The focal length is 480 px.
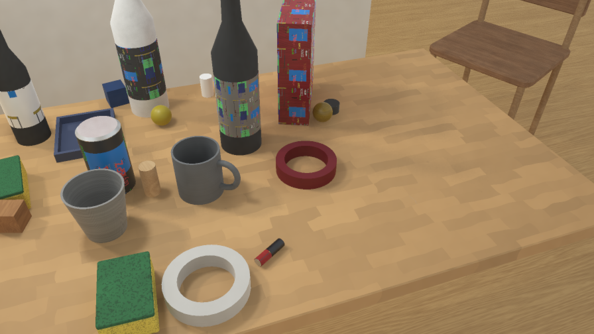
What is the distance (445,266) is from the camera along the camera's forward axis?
67.4 centimetres

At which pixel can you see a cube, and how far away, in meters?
(115,93), 0.971 meters

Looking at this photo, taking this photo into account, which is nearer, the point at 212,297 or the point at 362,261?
the point at 212,297

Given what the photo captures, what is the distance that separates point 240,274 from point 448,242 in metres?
0.312

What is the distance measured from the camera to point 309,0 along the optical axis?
896 mm

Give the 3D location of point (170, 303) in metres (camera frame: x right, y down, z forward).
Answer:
(-0.158, 0.171, 0.593)

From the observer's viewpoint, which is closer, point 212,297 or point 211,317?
point 211,317

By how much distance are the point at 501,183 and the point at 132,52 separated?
69.4cm

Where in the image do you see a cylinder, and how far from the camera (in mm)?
(206, 85), 1000 mm

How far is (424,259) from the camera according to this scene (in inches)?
26.88

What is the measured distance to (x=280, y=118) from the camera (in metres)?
0.936

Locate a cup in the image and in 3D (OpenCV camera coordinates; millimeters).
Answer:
(95, 193), at (-305, 40, 717)

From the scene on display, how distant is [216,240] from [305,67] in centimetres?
35.5

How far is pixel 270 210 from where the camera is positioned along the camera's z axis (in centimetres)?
75.7

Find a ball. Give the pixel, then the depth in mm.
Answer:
[161,115], 910 mm

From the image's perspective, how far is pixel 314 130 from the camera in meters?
0.929

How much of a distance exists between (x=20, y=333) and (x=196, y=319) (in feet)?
0.714

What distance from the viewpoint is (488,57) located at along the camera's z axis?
6.169ft

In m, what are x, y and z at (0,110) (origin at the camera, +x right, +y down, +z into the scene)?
(-0.798, -0.152, 1.278)

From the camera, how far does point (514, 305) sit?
1.532 m

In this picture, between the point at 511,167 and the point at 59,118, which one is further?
the point at 59,118
